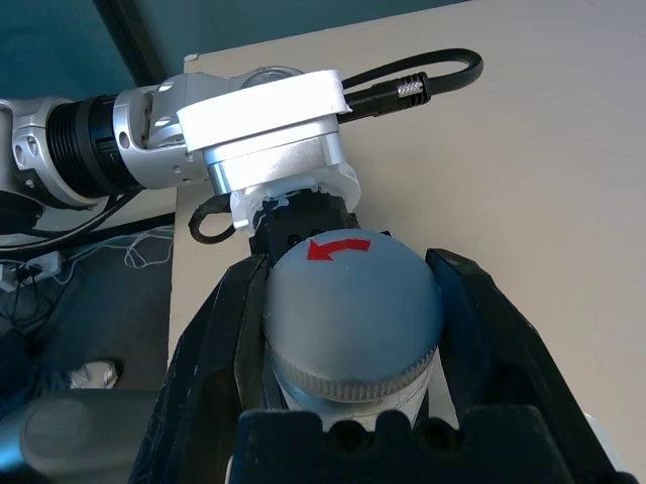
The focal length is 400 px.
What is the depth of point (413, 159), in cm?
39.9
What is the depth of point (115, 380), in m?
0.947
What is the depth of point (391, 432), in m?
0.061
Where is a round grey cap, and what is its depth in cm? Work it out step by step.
Pixel: (353, 308)
Opposite edges: (264, 315), (441, 315)
Apparent size = 441 − 264 = 177 px
Real size ≈ 4.6 cm
Distance = focal length × real size ÷ apparent size = 400 × 4.6 ÷ 177 = 10.4 cm
